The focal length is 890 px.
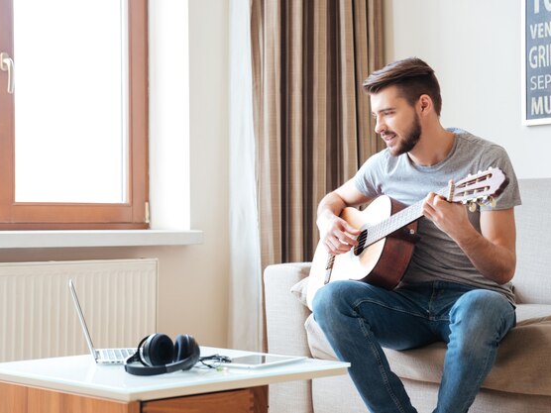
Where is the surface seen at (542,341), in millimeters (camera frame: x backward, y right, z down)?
(-2076, 621, 313)

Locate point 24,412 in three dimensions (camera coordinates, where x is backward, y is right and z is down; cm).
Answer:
(-172, -49, 40)

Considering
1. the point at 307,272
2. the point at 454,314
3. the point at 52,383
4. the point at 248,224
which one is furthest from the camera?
the point at 248,224

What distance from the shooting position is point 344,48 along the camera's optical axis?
3.62 metres

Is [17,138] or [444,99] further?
[444,99]

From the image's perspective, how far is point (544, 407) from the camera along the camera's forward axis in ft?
6.91

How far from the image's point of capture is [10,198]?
3022 millimetres

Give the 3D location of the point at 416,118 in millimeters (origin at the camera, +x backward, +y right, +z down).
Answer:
(-2361, 374, -234)

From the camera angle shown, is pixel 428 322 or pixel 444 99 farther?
pixel 444 99

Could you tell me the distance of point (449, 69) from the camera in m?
3.64

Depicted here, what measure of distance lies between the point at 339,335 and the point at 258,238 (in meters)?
1.16

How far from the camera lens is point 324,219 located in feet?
8.57

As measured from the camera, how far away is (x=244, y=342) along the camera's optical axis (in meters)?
3.34

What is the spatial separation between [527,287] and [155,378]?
150 cm

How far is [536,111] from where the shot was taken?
3.31m

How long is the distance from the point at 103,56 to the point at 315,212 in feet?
3.32

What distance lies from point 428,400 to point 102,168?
5.24ft

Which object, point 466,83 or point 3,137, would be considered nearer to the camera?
point 3,137

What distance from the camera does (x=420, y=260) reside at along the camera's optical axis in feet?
7.79

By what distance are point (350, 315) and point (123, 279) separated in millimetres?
1097

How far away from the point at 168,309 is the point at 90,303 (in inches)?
15.3

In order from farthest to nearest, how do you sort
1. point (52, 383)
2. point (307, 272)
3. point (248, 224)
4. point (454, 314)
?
point (248, 224), point (307, 272), point (454, 314), point (52, 383)

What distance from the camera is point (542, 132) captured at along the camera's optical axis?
331 cm
